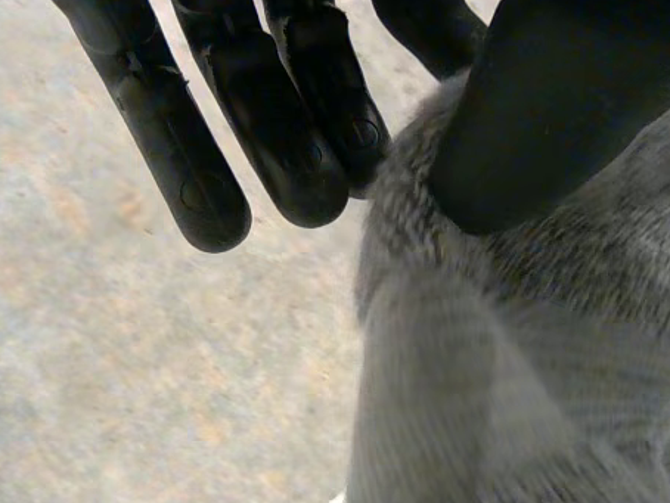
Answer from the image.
Q1. Guess how far the spot at (14, 236) is from the lens.
A1. Roughly 0.649 m from the viewpoint.

Q2. what depth is the spot at (261, 140) at
A2. Close to 0.129 m.

Q3. distance between the spot at (229, 499) and the spot at (287, 472)?
A3. About 0.068 m.

Q4. How far back from the lens is the spot at (353, 21)?
A4. Its depth is about 0.714 m.

Q5. Camera-to-spot at (167, 272) range?
A5. Around 0.667 m.

Q6. Measure how far the spot at (8, 340) and the spot at (353, 21) are from each other.
A6. Around 0.537 m.

